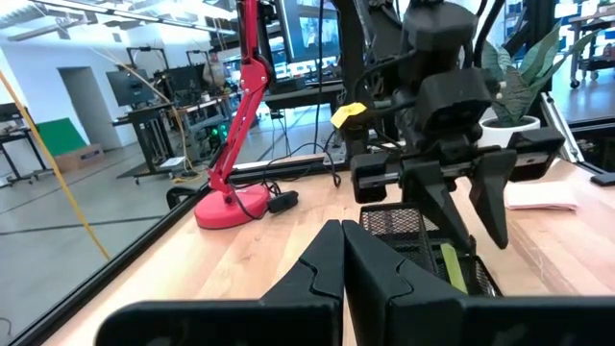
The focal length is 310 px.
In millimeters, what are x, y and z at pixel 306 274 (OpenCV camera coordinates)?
(-1, 21, 68)

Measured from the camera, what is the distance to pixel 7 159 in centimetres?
487.2

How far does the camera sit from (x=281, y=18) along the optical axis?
1.170 meters

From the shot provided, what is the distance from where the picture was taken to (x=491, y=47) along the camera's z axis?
1.858 ft

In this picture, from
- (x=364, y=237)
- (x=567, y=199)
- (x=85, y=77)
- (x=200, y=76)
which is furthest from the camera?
(x=85, y=77)

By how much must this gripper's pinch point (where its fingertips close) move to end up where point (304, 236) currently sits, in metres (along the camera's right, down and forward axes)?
(-0.019, 0.071, 0.352)

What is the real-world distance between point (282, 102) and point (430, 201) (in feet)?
3.691

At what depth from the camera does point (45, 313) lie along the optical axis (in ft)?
1.243

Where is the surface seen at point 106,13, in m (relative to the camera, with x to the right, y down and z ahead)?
(-2.854, -2.273, 4.312)

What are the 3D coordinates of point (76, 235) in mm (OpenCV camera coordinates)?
(-2133, 545, 2813)

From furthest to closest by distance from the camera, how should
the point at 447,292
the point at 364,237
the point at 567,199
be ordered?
the point at 567,199 > the point at 364,237 > the point at 447,292

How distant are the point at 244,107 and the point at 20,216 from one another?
15.149 feet

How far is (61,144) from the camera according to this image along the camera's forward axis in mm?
4971

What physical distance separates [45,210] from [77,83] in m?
2.458

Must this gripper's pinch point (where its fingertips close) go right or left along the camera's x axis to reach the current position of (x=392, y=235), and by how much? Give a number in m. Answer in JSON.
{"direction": "right", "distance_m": 0.063}

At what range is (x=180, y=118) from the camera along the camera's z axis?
3.896 metres

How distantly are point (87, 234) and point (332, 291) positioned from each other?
133.62 inches

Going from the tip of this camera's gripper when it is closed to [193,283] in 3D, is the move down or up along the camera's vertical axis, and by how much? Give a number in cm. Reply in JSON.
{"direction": "down", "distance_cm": 12.1}

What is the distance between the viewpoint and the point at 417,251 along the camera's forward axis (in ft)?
0.822

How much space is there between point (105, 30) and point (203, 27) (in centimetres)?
151.8

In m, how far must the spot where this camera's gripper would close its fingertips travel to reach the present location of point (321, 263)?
0.038

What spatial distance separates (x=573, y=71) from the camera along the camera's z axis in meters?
3.774

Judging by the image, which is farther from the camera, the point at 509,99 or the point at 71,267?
the point at 71,267

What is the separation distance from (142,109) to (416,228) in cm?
407.6

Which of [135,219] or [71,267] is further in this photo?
[135,219]

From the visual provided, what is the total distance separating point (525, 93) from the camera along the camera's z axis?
20.37 inches

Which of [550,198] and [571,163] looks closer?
[550,198]
